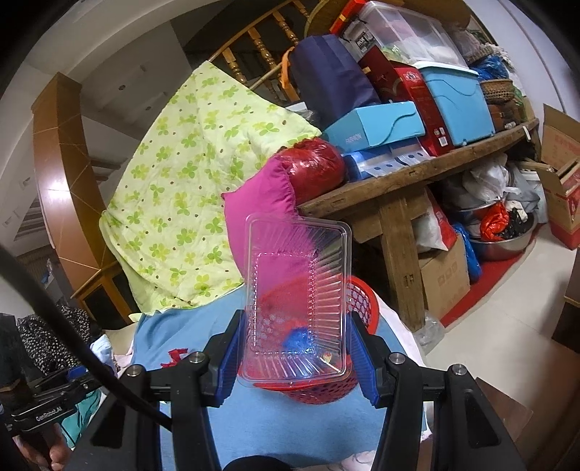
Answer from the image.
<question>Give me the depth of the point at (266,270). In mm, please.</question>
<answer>129 mm</answer>
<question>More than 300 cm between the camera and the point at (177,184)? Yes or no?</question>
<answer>no</answer>
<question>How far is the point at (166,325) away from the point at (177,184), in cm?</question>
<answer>79.9 cm</answer>
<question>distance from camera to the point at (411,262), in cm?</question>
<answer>60.7 cm</answer>
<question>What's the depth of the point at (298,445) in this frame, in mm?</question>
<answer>262 mm</answer>
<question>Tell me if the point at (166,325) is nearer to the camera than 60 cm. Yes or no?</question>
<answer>no</answer>
